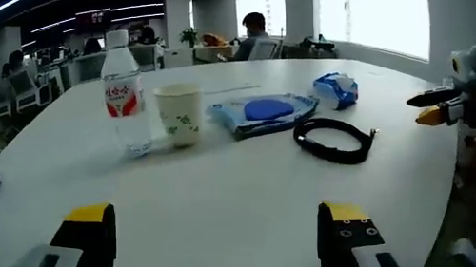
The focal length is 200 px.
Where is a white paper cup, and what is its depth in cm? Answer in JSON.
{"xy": [179, 101], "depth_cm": 26.5}
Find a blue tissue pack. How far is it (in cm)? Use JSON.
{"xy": [337, 86], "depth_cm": 43.1}
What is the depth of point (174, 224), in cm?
16.5
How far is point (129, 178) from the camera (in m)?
0.23
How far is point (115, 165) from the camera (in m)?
0.25
